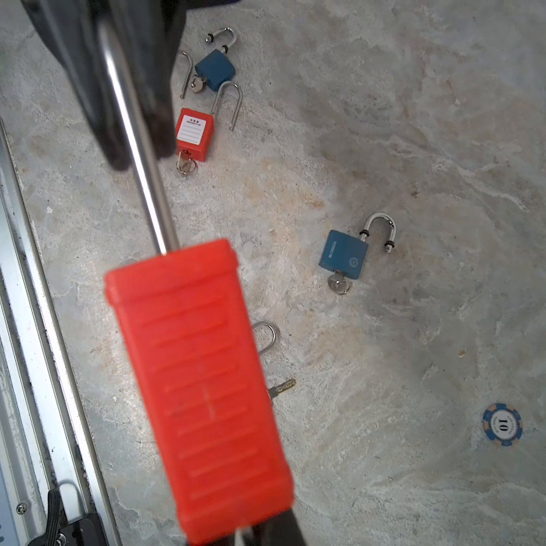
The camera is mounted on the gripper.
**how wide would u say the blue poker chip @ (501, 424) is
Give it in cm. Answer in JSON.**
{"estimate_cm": 4.4}

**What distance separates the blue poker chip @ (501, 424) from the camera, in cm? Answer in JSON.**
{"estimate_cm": 32.4}

